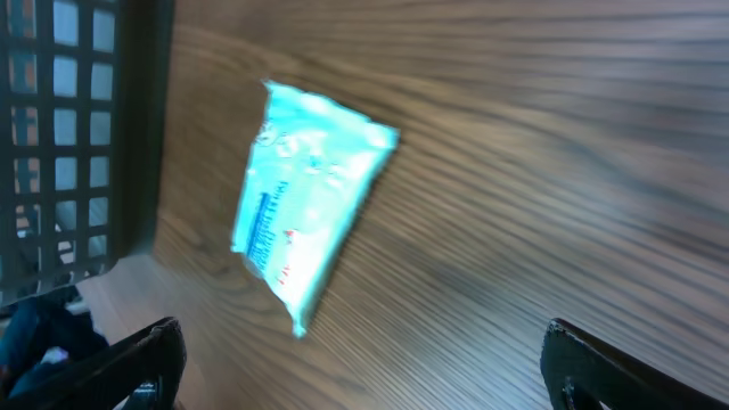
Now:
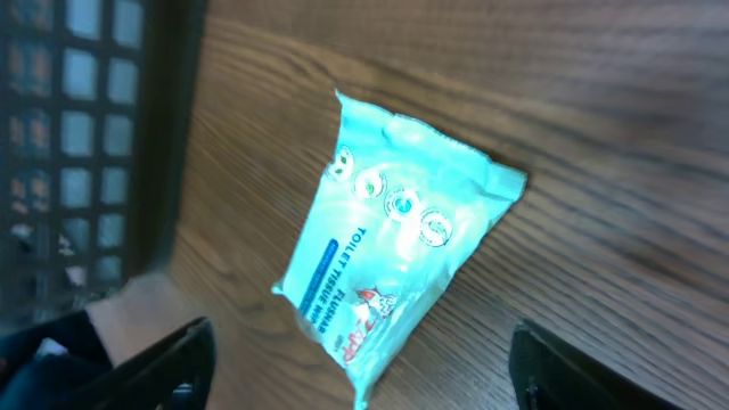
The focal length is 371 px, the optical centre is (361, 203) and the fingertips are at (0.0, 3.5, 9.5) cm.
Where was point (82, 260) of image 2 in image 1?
[71, 235]
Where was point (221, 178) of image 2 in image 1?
[192, 162]
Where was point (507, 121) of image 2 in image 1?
[385, 92]
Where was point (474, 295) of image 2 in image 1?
[374, 231]
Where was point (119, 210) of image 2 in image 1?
[103, 191]
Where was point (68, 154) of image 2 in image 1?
[60, 145]
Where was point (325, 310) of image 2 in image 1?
[263, 251]
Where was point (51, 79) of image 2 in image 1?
[42, 82]
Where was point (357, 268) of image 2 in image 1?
[283, 214]
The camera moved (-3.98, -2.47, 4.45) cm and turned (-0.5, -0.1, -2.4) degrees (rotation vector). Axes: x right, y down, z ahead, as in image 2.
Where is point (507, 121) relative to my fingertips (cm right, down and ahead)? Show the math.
Match in image 1: (385, 92)
Lens distortion: small
Without the rotation = (385, 92) rotated by (0.5, 0.1, 2.4) degrees = (390, 90)
Shift in x = 390 − 507 = -117 px
Pixels from centre = 390 − 361 = 29 px
Depth = (focal length × move right − pixels from centre × move ahead) ÷ shift = (371 × (-3.98) − 29 × 4.45) ÷ (-117) = (-1476.58 − 129.05) ÷ (-117) = -1605.63 ÷ (-117) = 13.7 cm
Right of the camera = (x − centre x) × depth ÷ focal length = (507 − 361) × 13.7 ÷ 371 = 5.4 cm
Down from the camera = (y − centre y) × depth ÷ focal length = (121 − 203) × 13.7 ÷ 371 = -3.0 cm
Offset = (right, down, depth) − fingertips = (5.4, -3.0, 13.7) − (0.0, 3.5, 9.5) = (5.4, -6.5, 4.2) cm
Between the fingers? no
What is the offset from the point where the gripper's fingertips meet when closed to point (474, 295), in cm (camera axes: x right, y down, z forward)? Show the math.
Match in image 1: (374, 231)
Lens distortion: small
Without the rotation = (374, 231) rotated by (0.5, 0.1, 2.4) degrees = (374, 228)
Shift in x = 374 − 474 = -100 px
Pixels from centre = 374 − 361 = 13 px
Depth = (focal length × move right − pixels from centre × move ahead) ÷ shift = (371 × (-3.98) − 13 × 4.45) ÷ (-100) = (-1476.58 − 57.85) ÷ (-100) = -1534.43 ÷ (-100) = 15.3 cm
Right of the camera = (x − centre x) × depth ÷ focal length = (474 − 361) × 15.3 ÷ 371 = 4.7 cm
Down from the camera = (y − centre y) × depth ÷ focal length = (295 − 203) × 15.3 ÷ 371 = 3.8 cm
Offset = (right, down, depth) − fingertips = (4.7, 3.8, 15.3) − (0.0, 3.5, 9.5) = (4.7, 0.3, 5.8) cm
Between the fingers? no
